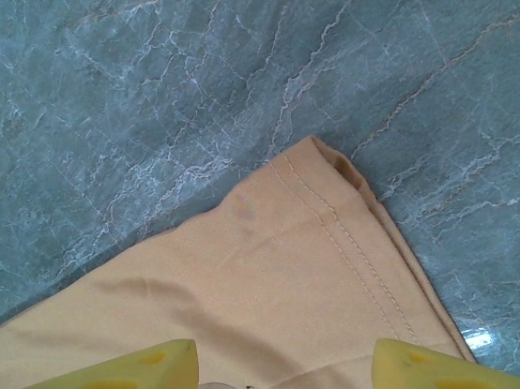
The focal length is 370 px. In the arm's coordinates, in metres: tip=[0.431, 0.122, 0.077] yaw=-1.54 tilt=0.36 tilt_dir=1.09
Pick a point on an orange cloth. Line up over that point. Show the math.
Orange cloth: pixel (284, 281)
Where the gripper would land: (330, 268)
Offset right in the image ≈ -0.019 m
Offset up in the image ≈ -0.007 m
Image right, in the arm's axes = (cos(yaw), sin(yaw)) = (cos(-1.54), sin(-1.54)) = (0.031, -1.000)
Image up, in the arm's axes = (-sin(yaw), cos(yaw)) = (1.000, 0.031)
Move = offset right × image right + offset up × image up = -0.019 × (0.031, -1.000) + (-0.007) × (1.000, 0.031) = (-0.008, 0.019) m
Goal = tip + move = (0.431, 0.122) + (-0.008, 0.019) = (0.423, 0.141) m
Distance to move = √((-0.008)² + 0.019²) = 0.021 m
Already lined up (within 0.02 m)? 0.021 ≥ 0.02, so no
